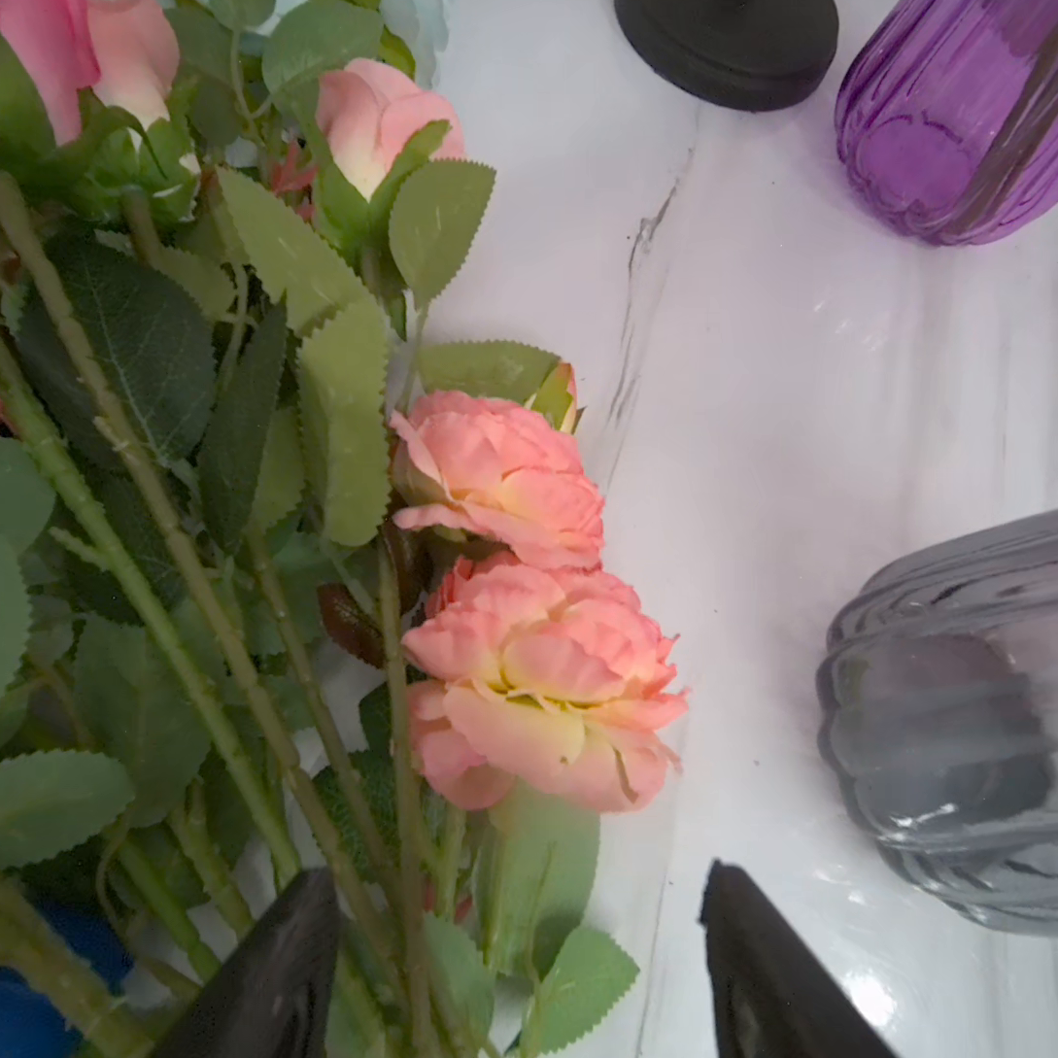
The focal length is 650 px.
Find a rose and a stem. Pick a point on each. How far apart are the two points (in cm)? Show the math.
Rose: pixel (491, 473), depth ~ 14.9 cm
Stem: pixel (135, 862), depth ~ 14.6 cm
Difference in the image plane ~ 11.4 cm
Depth difference = 14.9 - 14.6 = 0.3 cm
Total distance = sqrt(difference in the image plane**2 + depth difference**2) = sqrt(11.4**2 + 0.3**2) = 11.4 cm
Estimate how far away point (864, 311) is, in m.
0.28
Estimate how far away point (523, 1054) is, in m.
0.14
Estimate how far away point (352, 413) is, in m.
0.14
